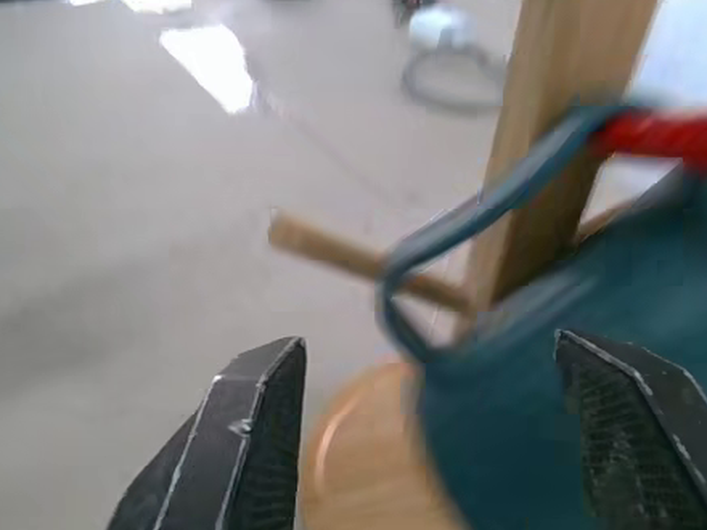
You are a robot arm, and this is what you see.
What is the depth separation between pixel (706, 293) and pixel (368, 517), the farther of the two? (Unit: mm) 116 mm behind.
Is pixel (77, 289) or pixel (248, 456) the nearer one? I'd say pixel (248, 456).
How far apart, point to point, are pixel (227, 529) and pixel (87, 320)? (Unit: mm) My estimate is 275 mm.
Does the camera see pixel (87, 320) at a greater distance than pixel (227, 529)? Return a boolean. True
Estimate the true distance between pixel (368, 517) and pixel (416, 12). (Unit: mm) Around 534 mm.
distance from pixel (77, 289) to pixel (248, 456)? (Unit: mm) Looks like 286 mm.
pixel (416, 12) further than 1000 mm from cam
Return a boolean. False
